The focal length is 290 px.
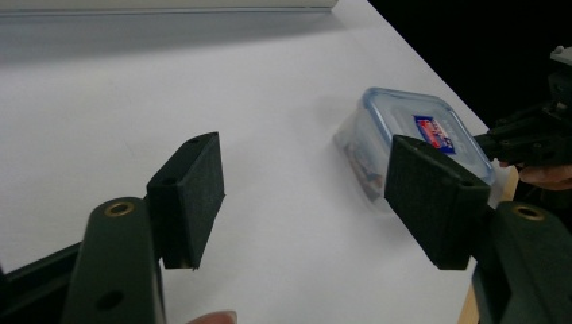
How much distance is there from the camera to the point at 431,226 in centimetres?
8.6

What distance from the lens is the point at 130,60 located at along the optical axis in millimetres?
192

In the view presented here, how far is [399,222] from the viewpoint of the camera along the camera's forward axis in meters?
0.236

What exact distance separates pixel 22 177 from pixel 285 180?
13.8 centimetres

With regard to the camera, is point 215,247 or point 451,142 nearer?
point 215,247

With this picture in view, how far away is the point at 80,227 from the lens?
129 mm

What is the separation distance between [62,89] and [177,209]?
5.43 inches

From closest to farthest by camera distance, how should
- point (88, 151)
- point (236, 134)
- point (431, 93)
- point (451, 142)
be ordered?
point (88, 151) < point (236, 134) < point (451, 142) < point (431, 93)

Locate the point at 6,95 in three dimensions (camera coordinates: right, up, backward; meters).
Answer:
(-0.139, 0.033, -0.144)

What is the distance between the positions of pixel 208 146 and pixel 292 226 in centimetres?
10.3

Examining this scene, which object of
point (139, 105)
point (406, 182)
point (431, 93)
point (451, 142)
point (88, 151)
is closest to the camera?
point (406, 182)

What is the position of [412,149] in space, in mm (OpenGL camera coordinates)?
(42, 4, -97)

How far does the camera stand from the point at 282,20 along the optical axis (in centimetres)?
31.8

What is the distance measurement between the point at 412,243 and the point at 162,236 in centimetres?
20.7

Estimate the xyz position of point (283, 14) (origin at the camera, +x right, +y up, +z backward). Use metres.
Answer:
(-0.003, 0.165, -0.326)

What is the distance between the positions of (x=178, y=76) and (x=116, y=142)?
70 millimetres

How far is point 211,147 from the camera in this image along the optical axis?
98 mm

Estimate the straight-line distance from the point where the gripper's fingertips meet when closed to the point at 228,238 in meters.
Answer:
0.079

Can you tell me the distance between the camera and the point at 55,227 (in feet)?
0.411

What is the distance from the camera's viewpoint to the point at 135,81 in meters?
0.185

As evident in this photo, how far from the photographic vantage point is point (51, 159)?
0.455 ft

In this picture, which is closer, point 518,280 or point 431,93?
point 518,280

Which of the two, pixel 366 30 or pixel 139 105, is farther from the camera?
pixel 366 30

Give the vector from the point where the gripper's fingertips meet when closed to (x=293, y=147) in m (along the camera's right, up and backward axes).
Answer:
(0.001, 0.006, -0.115)

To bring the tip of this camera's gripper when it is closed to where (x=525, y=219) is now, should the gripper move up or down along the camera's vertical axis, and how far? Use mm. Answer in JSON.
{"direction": "down", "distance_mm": 18}

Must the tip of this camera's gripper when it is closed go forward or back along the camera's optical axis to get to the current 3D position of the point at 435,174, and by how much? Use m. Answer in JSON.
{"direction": "back", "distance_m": 0.024}

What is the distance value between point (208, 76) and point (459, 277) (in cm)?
25.5
